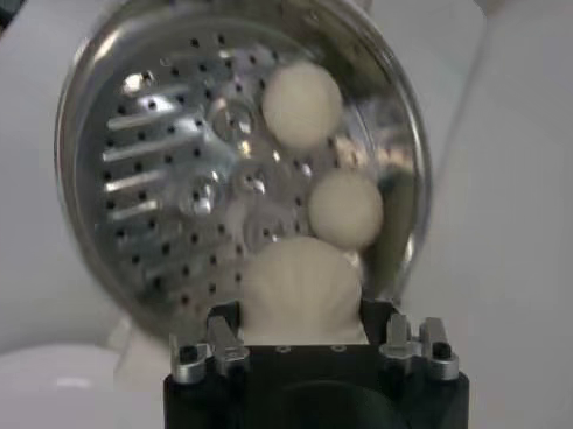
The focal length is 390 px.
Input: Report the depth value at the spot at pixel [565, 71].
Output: 0.56 m
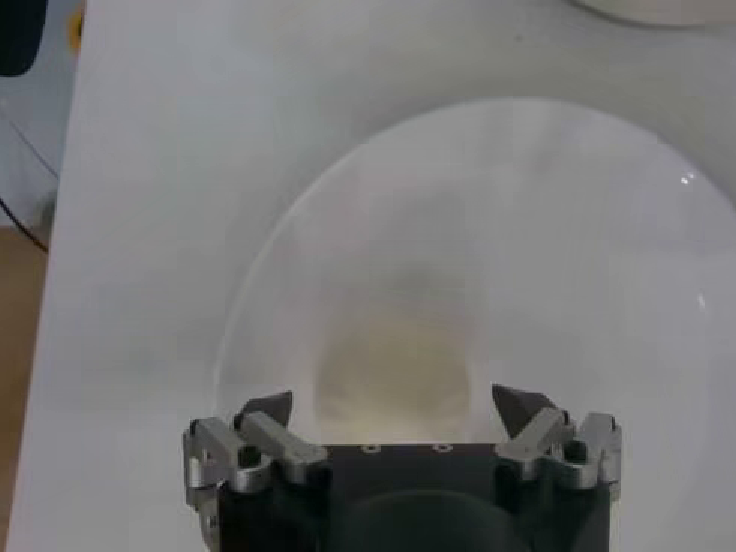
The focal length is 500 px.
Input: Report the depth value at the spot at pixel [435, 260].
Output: 0.26 m
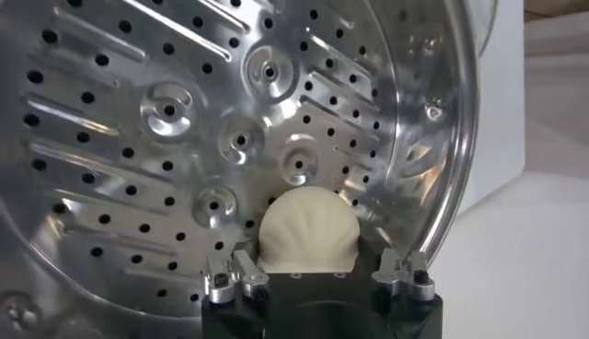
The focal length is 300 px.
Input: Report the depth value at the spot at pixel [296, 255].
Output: 0.22 m
